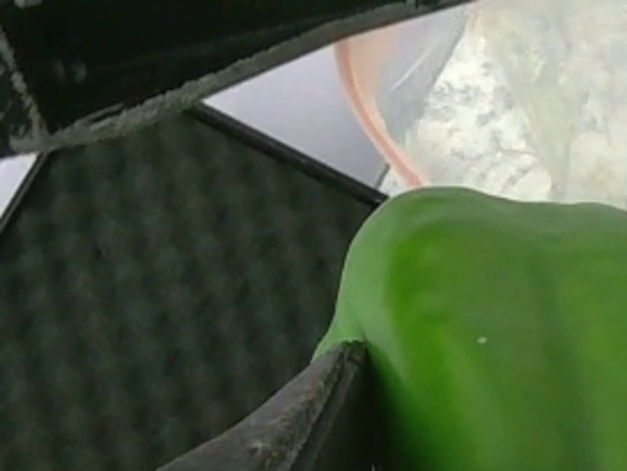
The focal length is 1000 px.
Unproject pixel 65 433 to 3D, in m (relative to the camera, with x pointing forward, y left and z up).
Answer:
(0.605, 0.134, -0.112)

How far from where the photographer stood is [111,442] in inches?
23.80

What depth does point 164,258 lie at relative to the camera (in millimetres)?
618

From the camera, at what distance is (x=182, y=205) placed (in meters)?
0.62

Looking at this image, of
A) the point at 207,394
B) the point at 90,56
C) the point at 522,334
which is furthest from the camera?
the point at 207,394

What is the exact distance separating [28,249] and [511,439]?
53.1cm

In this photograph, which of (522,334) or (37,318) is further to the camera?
(37,318)

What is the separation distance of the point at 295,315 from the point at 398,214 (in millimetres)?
471

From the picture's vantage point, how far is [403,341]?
13.2 cm

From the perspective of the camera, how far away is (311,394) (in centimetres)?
12.4

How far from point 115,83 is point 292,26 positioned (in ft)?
0.10

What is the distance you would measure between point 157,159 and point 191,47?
0.46 metres

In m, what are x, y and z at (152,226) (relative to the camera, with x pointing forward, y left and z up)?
(0.620, 0.089, 0.005)

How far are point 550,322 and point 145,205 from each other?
19.96 inches

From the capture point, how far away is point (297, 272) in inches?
24.33

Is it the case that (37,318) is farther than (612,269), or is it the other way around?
(37,318)

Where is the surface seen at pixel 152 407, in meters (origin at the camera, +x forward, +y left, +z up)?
(0.607, 0.088, -0.099)

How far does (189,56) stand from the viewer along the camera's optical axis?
16.8cm

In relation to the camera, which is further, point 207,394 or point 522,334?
point 207,394

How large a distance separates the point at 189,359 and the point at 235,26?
45.8 centimetres

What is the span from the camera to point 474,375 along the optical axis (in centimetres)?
12.4

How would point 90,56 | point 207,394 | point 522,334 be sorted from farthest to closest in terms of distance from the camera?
point 207,394 > point 90,56 > point 522,334

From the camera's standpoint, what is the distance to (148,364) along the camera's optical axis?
611mm
